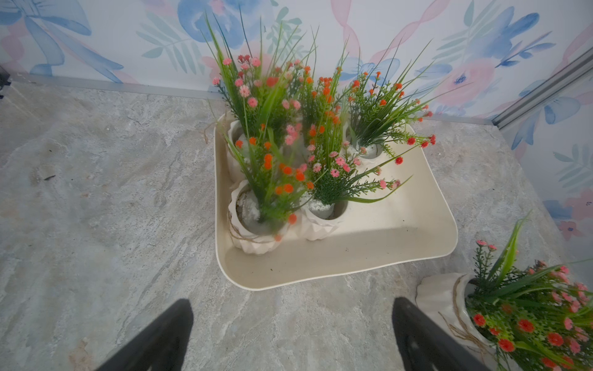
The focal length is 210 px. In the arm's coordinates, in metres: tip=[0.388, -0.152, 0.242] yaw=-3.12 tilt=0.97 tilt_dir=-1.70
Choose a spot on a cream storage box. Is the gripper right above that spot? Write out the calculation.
Cream storage box: at (400, 238)
Where the gripper would land: (258, 305)
Offset right in the image ≈ 0.253 m
Offset up in the image ≈ 0.101 m
Image right, in the arm's axes = (cos(yaw), sin(yaw)) = (cos(-3.12), sin(-3.12)) = (-1.000, -0.022)
Image up, in the arm's axes = (-sin(yaw), cos(yaw)) = (0.022, -1.000)
Move = offset right * image right + offset up * image up = 0.253 * (-1.000, -0.022) + 0.101 * (0.022, -1.000) = (-0.251, -0.107) m
New position = tip + move = (0.388, -0.152) + (-0.251, -0.107) = (0.137, -0.259) m
Length of the move = sqrt((-0.251)^2 + (-0.107)^2) = 0.273 m
Lined up (within 0.02 m)? 0.273 >= 0.02, so no
